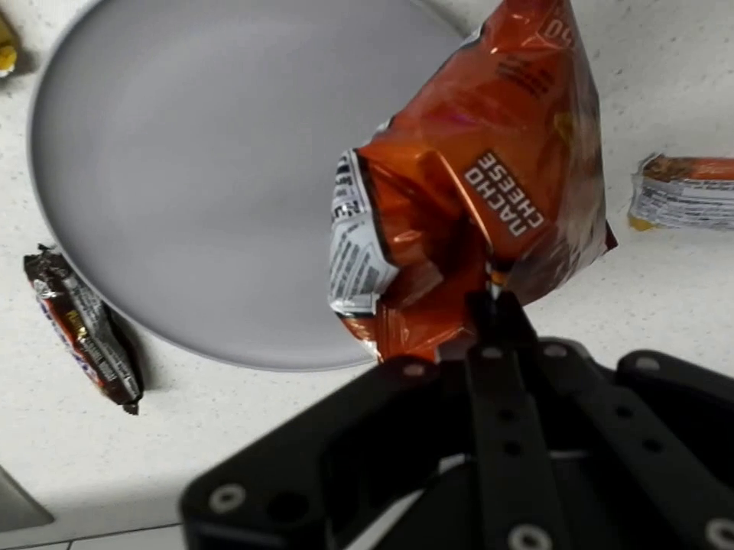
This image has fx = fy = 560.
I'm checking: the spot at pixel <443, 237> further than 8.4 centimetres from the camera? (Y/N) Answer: Y
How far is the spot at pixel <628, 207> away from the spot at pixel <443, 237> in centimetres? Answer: 24 centimetres
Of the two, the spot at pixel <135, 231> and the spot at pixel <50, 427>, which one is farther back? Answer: the spot at pixel <50, 427>
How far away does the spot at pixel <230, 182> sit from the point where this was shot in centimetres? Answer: 32 centimetres
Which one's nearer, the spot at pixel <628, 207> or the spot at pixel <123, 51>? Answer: the spot at pixel <123, 51>
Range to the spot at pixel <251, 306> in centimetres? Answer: 38 centimetres
